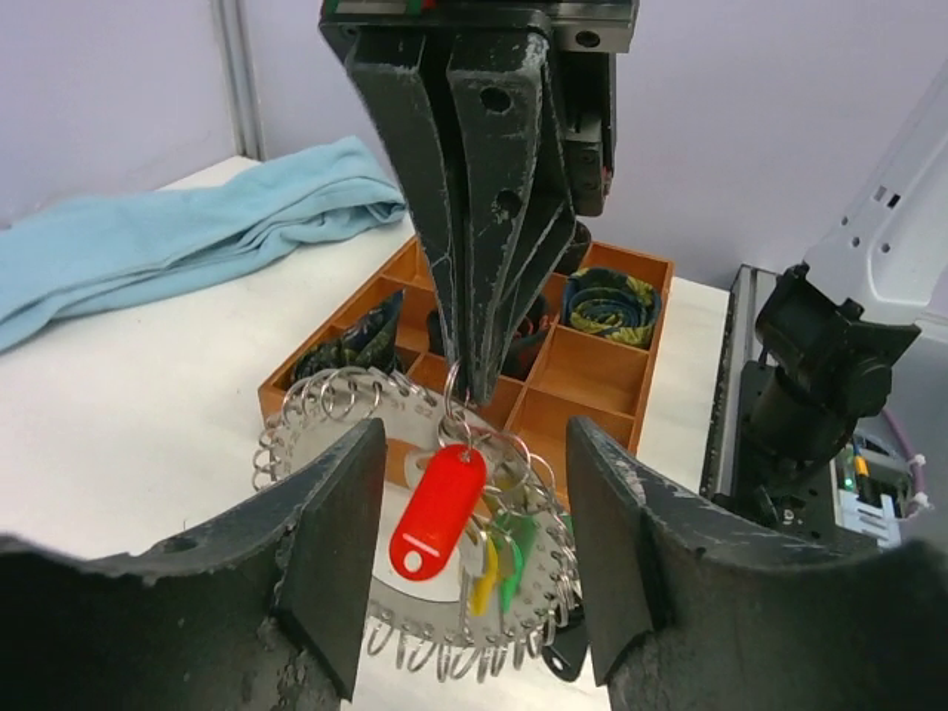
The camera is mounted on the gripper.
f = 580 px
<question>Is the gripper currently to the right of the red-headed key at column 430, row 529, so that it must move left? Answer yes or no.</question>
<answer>yes</answer>
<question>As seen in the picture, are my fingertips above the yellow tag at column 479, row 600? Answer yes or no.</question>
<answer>Yes.</answer>
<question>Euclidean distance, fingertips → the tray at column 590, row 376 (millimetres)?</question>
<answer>It's 359 millimetres.</answer>
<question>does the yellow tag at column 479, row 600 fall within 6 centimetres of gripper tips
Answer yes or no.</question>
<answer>no</answer>
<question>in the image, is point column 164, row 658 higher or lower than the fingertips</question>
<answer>In the image, point column 164, row 658 appears lower than the fingertips.</answer>
